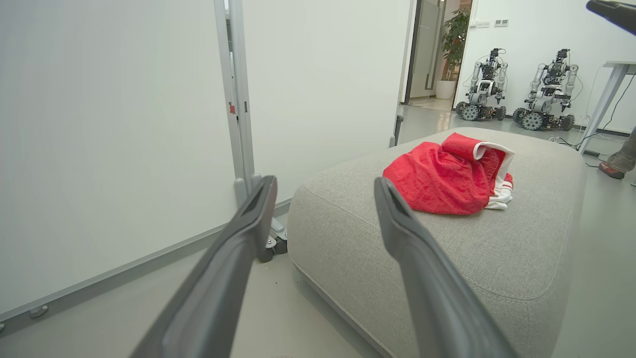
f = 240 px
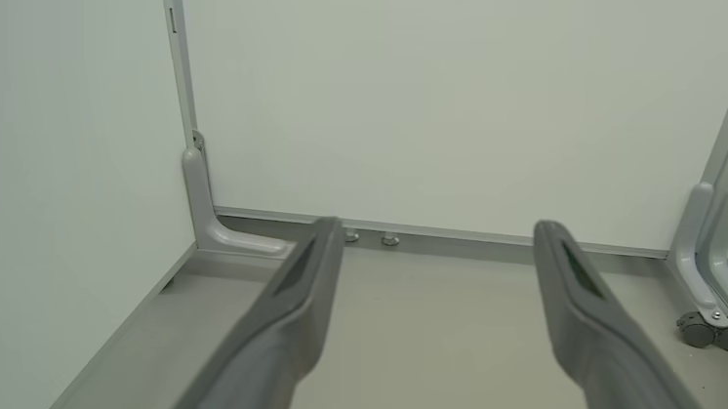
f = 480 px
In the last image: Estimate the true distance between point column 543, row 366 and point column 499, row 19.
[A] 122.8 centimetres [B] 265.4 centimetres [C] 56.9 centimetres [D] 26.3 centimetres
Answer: [C]
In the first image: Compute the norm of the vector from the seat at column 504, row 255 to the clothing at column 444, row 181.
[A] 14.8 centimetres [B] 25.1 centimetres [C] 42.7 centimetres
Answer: [A]
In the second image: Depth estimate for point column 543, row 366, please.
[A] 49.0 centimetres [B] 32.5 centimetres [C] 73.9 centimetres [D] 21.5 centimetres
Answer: [C]
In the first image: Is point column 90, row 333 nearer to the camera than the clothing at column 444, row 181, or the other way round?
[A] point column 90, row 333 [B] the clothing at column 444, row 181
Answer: [B]
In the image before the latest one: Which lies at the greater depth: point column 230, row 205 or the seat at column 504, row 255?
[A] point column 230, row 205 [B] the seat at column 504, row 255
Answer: [A]
